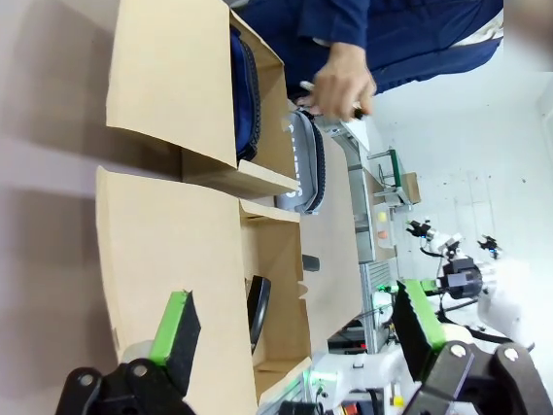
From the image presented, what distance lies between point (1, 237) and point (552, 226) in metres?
3.963

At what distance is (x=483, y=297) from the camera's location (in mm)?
729

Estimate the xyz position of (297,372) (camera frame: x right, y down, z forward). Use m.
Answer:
(0.031, 0.240, 0.473)

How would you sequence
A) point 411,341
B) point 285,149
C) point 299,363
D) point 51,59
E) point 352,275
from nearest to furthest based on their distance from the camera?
point 411,341 → point 51,59 → point 299,363 → point 285,149 → point 352,275

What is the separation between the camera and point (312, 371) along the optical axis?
1015 millimetres

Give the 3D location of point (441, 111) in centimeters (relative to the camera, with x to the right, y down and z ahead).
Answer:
(172.0, -100.0, 330.9)

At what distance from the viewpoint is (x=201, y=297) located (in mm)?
291

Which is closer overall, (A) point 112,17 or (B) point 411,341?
(B) point 411,341

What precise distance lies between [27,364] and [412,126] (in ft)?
12.554

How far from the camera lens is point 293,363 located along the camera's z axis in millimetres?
497

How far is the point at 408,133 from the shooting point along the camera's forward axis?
11.580 feet

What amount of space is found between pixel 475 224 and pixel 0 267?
12.143 feet

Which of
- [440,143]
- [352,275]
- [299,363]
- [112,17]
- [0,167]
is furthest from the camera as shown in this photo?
[440,143]

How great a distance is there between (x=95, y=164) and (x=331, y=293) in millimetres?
724

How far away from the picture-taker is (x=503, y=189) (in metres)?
3.066

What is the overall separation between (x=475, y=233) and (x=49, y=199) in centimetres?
365.3

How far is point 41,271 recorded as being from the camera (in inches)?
9.65

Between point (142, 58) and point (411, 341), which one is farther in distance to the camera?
point (142, 58)

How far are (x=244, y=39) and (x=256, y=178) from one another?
0.251m

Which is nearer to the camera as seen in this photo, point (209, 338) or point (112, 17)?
point (209, 338)

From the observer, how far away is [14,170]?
232 millimetres

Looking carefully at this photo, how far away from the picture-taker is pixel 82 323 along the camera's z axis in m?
0.272

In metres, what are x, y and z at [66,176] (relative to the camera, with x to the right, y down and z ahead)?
(-0.191, -0.028, 0.281)
